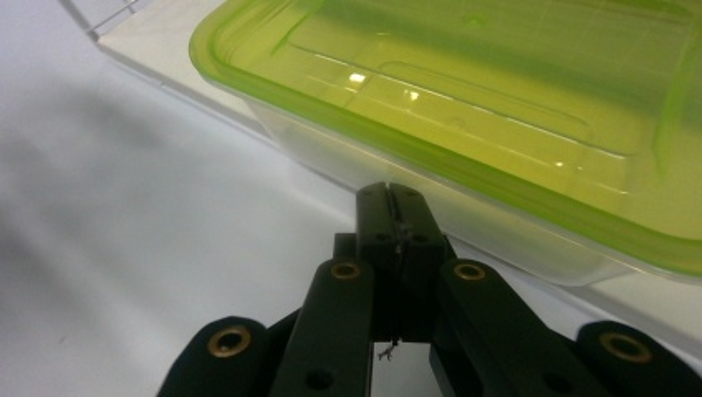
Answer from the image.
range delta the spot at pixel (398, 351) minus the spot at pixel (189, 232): -4.4 cm
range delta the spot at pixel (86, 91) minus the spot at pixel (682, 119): 7.5 cm
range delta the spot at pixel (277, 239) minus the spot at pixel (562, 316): 2.9 cm
